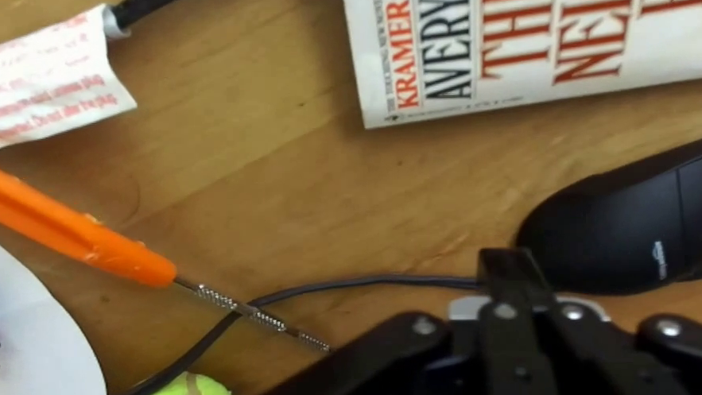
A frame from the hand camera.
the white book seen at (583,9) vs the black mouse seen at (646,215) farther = black mouse
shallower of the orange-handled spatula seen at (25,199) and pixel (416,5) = pixel (416,5)
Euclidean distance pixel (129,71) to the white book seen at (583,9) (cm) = 15
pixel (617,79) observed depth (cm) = 19
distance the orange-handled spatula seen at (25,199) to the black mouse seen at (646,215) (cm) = 22
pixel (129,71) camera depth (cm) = 20
